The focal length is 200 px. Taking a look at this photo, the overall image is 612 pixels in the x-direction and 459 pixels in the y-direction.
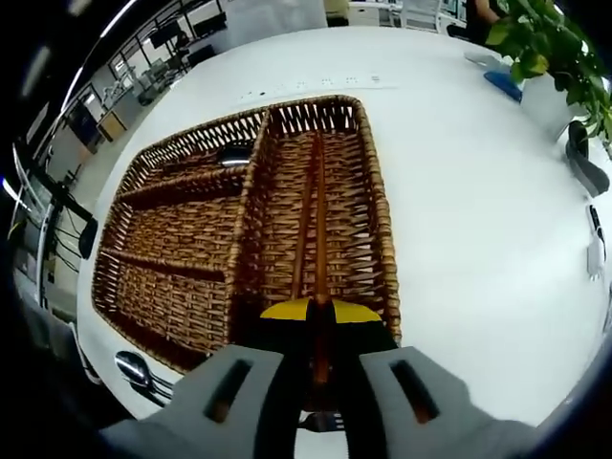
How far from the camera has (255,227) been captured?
6.14 inches

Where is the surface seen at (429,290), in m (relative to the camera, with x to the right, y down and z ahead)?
(0.092, 0.062, 0.137)

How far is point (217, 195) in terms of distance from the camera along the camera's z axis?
0.198 meters

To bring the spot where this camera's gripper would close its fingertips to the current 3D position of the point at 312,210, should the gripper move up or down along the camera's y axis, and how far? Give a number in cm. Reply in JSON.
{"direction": "up", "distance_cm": 5.8}

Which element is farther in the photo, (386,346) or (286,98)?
(286,98)

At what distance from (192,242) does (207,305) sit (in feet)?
0.229

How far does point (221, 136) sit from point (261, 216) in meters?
0.138

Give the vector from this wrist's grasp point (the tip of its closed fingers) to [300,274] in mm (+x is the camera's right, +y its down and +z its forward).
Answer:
(-23, -8, 23)

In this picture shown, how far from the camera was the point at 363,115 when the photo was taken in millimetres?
169

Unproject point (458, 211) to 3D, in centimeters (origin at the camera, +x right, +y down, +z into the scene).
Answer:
(14.2, -0.2, 16.7)

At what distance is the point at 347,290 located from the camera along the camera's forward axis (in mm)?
143

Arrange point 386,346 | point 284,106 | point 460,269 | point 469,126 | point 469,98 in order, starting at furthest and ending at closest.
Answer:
point 469,98
point 469,126
point 284,106
point 460,269
point 386,346

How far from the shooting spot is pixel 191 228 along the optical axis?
19.2cm

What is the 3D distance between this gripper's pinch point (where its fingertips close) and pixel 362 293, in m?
0.027

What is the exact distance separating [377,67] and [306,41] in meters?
0.337

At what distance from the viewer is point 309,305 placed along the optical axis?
100 mm

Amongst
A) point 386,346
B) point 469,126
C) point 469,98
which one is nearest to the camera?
point 386,346

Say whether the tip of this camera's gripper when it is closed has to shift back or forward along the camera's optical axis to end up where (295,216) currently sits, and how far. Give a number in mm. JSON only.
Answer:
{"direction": "forward", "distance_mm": 50}

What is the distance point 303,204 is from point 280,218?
2.4 cm

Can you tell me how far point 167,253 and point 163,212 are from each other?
0.061 meters

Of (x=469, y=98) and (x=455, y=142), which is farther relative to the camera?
(x=469, y=98)

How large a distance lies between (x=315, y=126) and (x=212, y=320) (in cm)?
22.8

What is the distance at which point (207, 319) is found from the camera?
14.4cm

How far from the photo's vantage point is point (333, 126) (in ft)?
0.714

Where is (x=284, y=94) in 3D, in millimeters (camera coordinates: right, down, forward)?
(-55, -206, 304)

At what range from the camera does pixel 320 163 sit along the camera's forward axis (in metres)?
0.197

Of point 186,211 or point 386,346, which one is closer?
point 386,346
